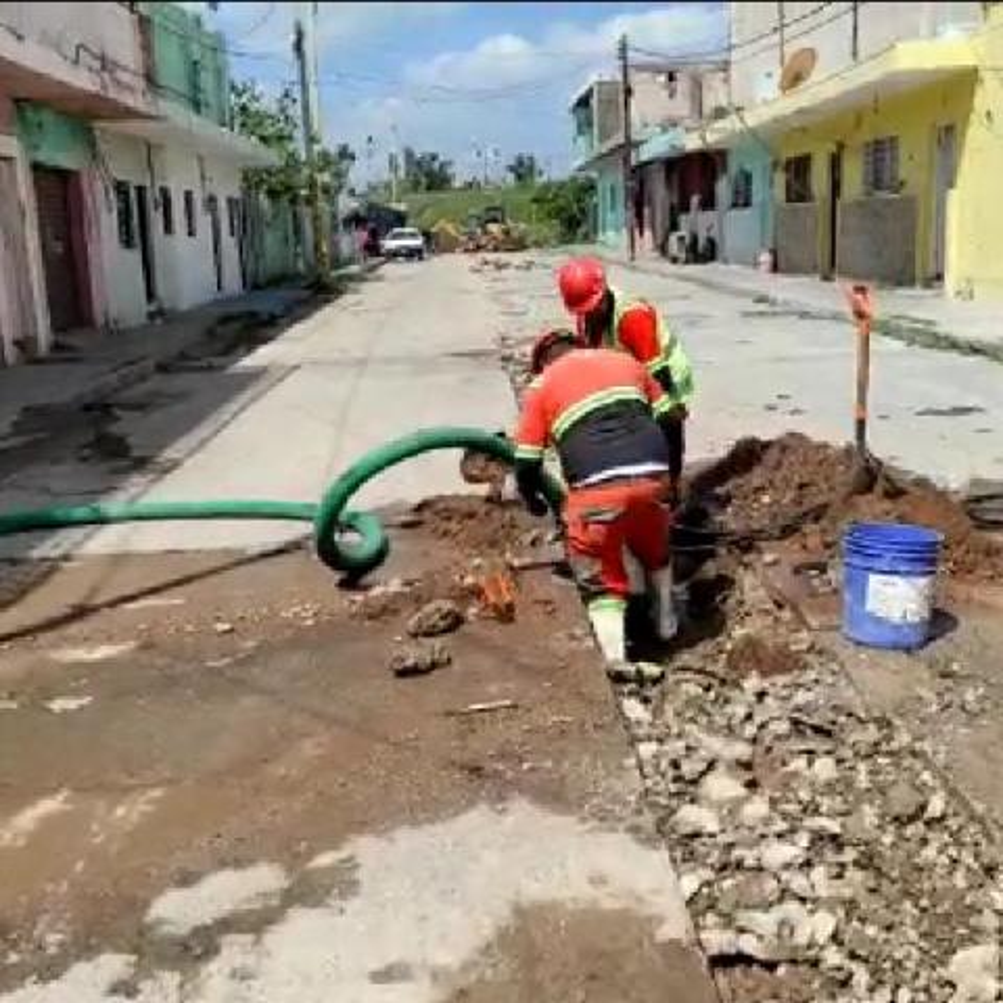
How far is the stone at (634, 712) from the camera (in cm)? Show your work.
Edge pixels: (621, 698), (650, 724)
Real span ≈ 13.7 cm
Span in the image = sqrt((650 - 621)^2 + (724 - 698)^2) = 39 px
Focal length ≈ 1380 px
Depth = focal length * real span / span in the image = 1380 * 13.7 / 39 = 484.8 cm
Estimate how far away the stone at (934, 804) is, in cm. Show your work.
Edge pixels: (939, 790), (928, 821)
Real span ≈ 9.3 cm
Span in the image = sqrt((939 - 928)^2 + (821 - 790)^2) = 33 px
Depth = focal length * real span / span in the image = 1380 * 9.3 / 33 = 388.9 cm
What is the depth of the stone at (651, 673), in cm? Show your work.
Edge pixels: (634, 670), (665, 673)
Real span ≈ 11.6 cm
Span in the image = sqrt((665 - 634)^2 + (673 - 670)^2) = 31 px
Depth = focal length * real span / span in the image = 1380 * 11.6 / 31 = 516.4 cm
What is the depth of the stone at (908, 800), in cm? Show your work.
Edge pixels: (885, 802), (926, 802)
Real span ≈ 12.0 cm
Span in the image = 926 - 885 = 41 px
Depth = focal length * real span / span in the image = 1380 * 12.0 / 41 = 403.9 cm
